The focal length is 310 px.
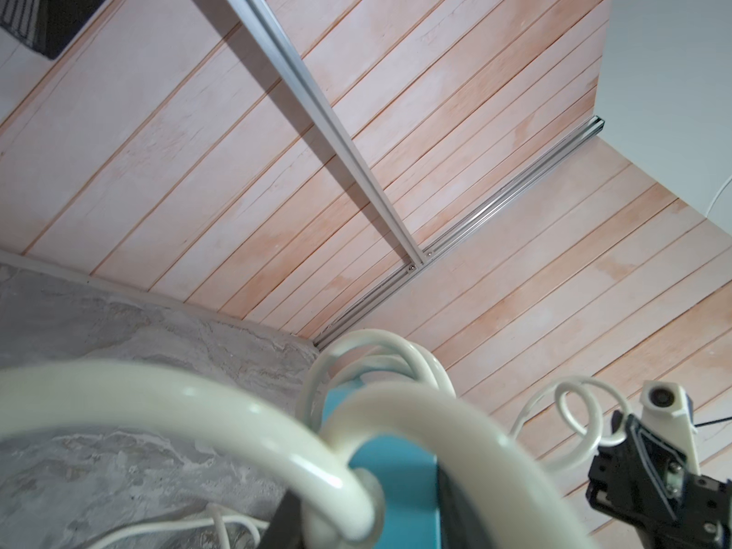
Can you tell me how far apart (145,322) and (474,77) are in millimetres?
647

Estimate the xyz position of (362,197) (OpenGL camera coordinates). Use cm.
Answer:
(-0.6, 14.2, -61.8)

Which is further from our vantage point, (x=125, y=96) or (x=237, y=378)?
(x=237, y=378)

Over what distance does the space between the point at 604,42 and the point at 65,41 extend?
2.798ft

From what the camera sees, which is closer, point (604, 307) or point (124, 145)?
point (124, 145)

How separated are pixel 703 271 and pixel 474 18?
2.198 feet

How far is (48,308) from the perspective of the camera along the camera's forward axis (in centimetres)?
36.7

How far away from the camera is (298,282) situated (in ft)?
2.307

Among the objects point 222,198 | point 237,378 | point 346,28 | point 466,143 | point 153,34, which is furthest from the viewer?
point 466,143

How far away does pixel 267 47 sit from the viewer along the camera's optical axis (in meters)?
0.332

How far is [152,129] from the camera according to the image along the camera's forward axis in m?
0.372

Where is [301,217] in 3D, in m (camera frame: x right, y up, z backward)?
(-0.117, 0.097, -0.579)

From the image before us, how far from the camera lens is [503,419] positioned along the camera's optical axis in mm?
688

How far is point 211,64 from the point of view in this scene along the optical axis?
1.170ft

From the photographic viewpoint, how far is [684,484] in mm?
251

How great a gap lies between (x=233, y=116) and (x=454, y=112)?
0.391 m

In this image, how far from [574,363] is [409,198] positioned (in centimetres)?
50.8

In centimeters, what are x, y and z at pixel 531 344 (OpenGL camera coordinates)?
(39.4, -15.8, -70.7)

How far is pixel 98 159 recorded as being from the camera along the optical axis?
1.203 ft

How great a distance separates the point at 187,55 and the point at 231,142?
0.100 m

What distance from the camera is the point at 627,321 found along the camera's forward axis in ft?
2.106

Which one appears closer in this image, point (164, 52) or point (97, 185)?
point (164, 52)

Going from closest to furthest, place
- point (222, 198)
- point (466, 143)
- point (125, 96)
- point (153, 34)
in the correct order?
1. point (153, 34)
2. point (125, 96)
3. point (222, 198)
4. point (466, 143)
